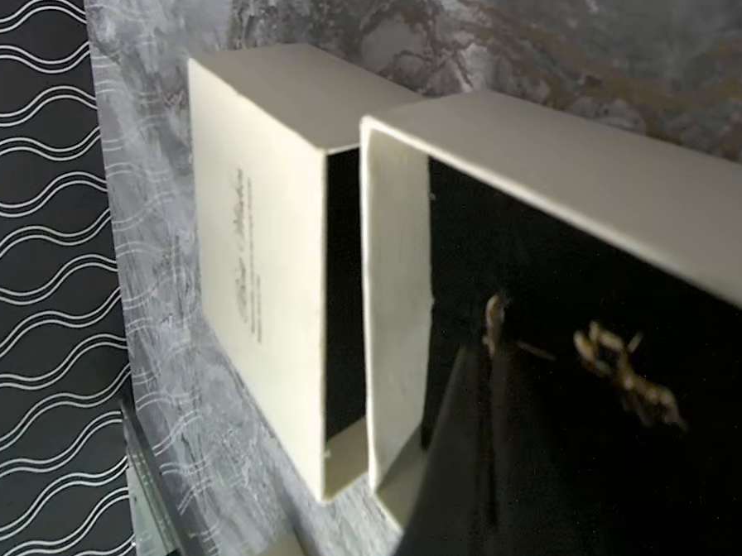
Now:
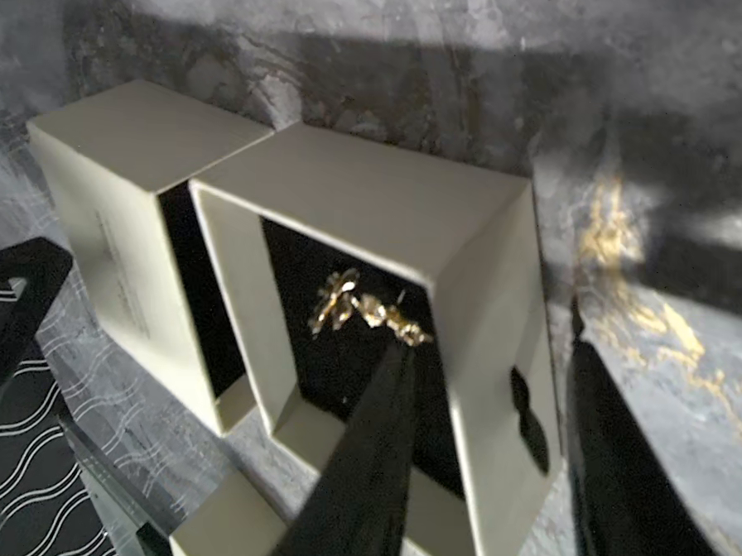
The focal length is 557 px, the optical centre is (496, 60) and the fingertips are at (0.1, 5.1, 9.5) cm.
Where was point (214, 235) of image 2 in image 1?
[371, 200]
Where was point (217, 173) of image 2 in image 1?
[394, 118]
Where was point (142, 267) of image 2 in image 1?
[279, 248]
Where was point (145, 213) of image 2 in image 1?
[303, 176]
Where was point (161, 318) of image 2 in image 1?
[283, 321]
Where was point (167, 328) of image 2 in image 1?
[289, 335]
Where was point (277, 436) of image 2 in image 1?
[379, 497]
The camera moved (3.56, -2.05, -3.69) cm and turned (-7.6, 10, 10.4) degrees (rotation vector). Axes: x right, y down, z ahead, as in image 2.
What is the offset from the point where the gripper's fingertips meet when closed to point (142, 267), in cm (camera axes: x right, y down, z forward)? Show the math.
Same point in image 1: (279, 248)
Lens distortion: small
Without the rotation = (279, 248) rotated by (7.6, -10, -10.4) degrees = (204, 227)
Shift in x = 204 - 142 = 62 px
Pixels from centre = 204 - 496 = -292 px
Depth = (focal length * move right - pixels from centre * move ahead) / shift = (557 * 3.56 - (-292) * (-3.69)) / 62 = (1982.92 - 1077.48) / 62 = 905.44 / 62 = 14.6 cm
Right of the camera ~ -9.3 cm
Down from the camera ~ 5.0 cm
From the fingertips = (right, down, depth) - fingertips = (-9.3, 5.0, 14.6) - (0.1, 5.1, 9.5) = (-9.4, -0.1, 5.1) cm
Would closing now pinch that exact spot? no
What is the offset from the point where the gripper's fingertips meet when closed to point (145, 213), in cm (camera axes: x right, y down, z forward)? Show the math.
Same point in image 1: (303, 176)
Lens distortion: small
Without the rotation = (303, 176) rotated by (7.6, -10, -10.4) degrees = (212, 150)
Shift in x = 212 - 145 = 67 px
Pixels from centre = 212 - 496 = -284 px
Depth = (focal length * move right - pixels from centre * move ahead) / shift = (557 * 3.56 - (-284) * (-3.69)) / 67 = (1982.92 - 1047.96) / 67 = 934.96 / 67 = 14.0 cm
Right of the camera ~ -8.9 cm
Down from the camera ~ 3.6 cm
From the fingertips = (right, down, depth) - fingertips = (-8.9, 3.6, 14.0) - (0.1, 5.1, 9.5) = (-9.0, -1.5, 4.5) cm
Would closing now pinch that exact spot? no
